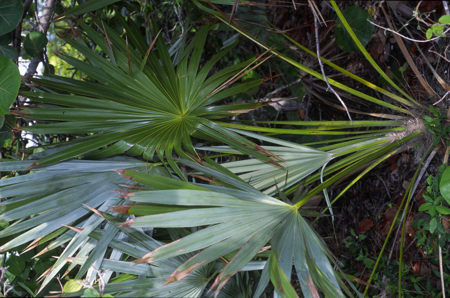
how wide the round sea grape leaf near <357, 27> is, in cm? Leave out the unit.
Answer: 13.8
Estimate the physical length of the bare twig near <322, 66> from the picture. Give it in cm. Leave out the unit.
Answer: 31.4
